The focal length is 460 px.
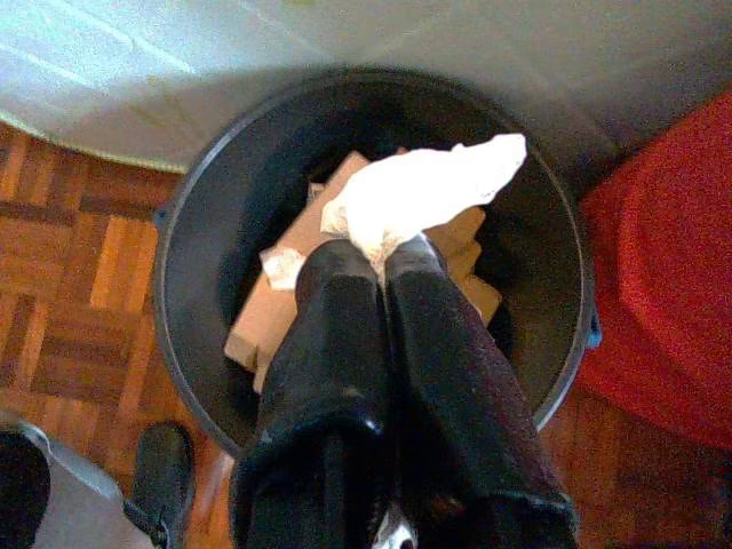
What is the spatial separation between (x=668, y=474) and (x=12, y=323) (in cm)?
85.1

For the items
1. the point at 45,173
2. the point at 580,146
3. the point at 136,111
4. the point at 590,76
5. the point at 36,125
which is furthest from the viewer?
the point at 45,173

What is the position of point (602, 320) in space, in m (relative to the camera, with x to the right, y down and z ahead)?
(0.168, 0.036, 0.327)

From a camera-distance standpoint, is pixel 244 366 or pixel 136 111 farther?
pixel 136 111

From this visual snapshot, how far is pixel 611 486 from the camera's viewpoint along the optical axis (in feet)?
1.83

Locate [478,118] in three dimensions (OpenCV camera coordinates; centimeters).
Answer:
(7.7, -10.3, 31.5)

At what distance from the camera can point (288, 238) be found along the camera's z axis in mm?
416

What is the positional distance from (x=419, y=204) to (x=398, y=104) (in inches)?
10.29

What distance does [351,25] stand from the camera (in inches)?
10.82

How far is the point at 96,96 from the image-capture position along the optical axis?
425 mm

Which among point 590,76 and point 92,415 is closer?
point 590,76

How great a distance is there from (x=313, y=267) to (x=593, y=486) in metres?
0.61

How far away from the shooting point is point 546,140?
359 mm

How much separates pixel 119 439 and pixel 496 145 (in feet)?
2.04

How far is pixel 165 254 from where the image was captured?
12.05 inches

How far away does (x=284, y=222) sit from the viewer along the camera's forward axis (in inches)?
17.03

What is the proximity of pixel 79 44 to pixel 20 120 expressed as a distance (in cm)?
26.6

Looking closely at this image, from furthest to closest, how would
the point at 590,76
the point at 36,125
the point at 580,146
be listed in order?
the point at 36,125 → the point at 580,146 → the point at 590,76

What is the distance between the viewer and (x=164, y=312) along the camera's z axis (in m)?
0.30

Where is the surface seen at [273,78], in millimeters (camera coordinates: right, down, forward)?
(-69, -144, 346)

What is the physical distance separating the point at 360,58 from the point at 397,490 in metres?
0.30

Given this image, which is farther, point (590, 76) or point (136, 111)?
point (136, 111)

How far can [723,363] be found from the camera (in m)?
0.26
